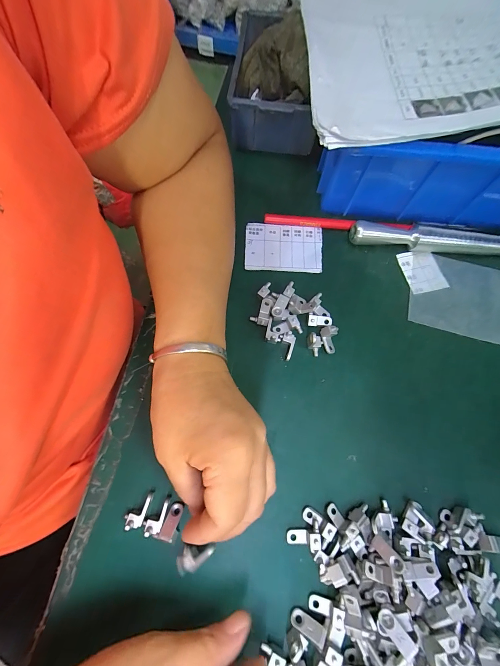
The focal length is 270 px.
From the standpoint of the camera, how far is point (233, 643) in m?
0.16

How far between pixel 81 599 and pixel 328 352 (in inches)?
10.01

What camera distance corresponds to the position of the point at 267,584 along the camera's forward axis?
194 millimetres

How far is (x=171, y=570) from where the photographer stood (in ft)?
0.64

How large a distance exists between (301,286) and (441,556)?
23.2 cm

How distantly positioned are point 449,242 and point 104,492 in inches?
14.67

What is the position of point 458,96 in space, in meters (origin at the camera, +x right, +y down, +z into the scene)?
(0.155, -0.176, 0.204)

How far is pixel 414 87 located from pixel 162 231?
0.23 meters

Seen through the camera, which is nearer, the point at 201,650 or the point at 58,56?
the point at 58,56

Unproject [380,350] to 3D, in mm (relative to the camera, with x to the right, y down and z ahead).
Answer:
(119, 16, 249)

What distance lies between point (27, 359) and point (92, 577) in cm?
16.7

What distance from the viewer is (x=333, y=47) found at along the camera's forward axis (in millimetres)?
284

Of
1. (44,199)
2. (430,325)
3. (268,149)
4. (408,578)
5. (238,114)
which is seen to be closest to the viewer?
(44,199)

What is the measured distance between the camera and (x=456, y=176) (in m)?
0.23

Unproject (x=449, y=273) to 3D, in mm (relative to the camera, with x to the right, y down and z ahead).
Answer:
(195, -58, 268)

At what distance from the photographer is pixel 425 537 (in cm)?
19.5

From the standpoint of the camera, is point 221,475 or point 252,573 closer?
point 221,475

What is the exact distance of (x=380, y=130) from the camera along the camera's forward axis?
19.7cm

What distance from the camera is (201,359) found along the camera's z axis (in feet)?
0.59

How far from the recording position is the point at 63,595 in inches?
7.36

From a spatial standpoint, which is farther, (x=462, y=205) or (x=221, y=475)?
(x=462, y=205)

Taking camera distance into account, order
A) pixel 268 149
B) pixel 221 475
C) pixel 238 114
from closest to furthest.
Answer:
pixel 221 475, pixel 238 114, pixel 268 149

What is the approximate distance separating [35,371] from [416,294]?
304 mm
